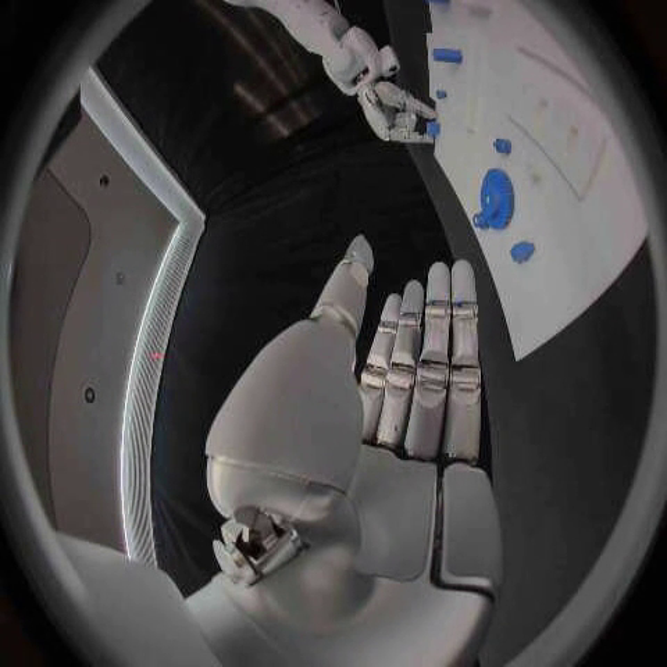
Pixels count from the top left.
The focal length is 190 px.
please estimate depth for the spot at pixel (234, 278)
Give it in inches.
Roughly 40.4 inches
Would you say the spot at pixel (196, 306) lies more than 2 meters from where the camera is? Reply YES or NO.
NO
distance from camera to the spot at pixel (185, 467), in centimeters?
Roughly 70.0 centimeters
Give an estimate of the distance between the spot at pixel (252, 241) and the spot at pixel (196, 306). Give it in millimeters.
Roughly 518 millimeters
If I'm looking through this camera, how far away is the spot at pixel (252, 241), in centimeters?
Roughly 110.4 centimeters
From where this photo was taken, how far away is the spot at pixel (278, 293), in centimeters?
Roughly 87.6 centimeters
